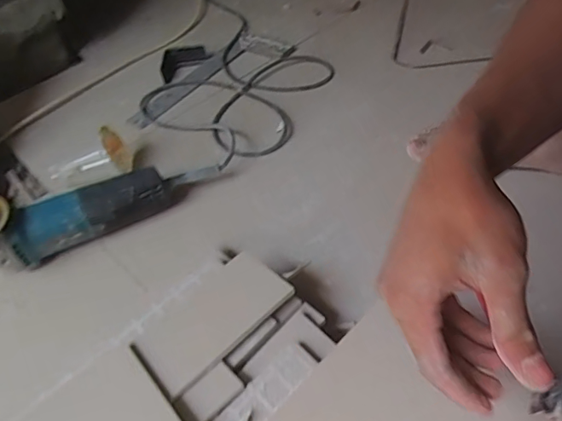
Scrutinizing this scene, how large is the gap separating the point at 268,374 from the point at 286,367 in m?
0.017

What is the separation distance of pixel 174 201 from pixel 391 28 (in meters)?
0.512

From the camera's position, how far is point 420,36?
0.841 metres

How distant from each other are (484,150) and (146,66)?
808 mm

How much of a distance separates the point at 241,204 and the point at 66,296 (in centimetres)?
23.4

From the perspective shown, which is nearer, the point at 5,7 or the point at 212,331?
the point at 212,331

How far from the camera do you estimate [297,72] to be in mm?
821

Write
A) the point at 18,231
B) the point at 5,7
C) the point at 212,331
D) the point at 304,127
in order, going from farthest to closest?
the point at 5,7, the point at 304,127, the point at 18,231, the point at 212,331

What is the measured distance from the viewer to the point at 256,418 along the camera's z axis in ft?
1.321

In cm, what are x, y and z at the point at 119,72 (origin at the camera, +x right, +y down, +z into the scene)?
(-29.9, -25.8, 92.3)

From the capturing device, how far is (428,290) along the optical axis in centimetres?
27.1

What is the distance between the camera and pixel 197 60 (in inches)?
34.75

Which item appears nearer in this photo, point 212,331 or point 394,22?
point 212,331

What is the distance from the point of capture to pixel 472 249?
0.864ft

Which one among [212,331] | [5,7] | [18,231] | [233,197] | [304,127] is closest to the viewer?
[212,331]

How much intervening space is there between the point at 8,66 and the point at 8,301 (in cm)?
50.0

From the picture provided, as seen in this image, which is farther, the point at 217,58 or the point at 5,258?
the point at 217,58

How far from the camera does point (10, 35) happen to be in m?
0.861

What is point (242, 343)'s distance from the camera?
44.4 centimetres

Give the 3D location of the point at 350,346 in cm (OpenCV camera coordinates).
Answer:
(5.9, 11.4, 40.2)

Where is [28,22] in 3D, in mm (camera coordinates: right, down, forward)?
(-437, -326, 868)

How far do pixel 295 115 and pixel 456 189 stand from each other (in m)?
0.500

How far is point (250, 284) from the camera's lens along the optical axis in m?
0.479
